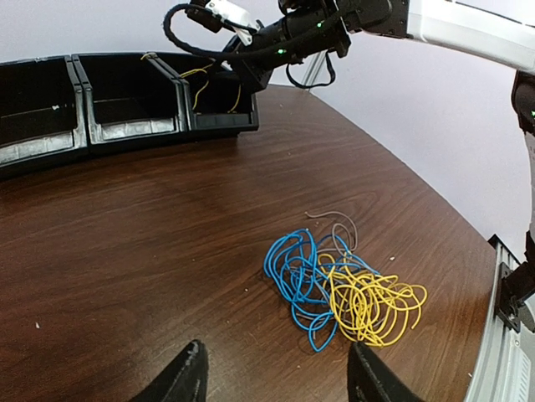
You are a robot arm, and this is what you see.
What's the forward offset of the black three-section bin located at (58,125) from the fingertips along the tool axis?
9.4in.

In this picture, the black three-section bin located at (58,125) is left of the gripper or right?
Left.

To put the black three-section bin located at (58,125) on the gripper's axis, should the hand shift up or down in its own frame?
Up.

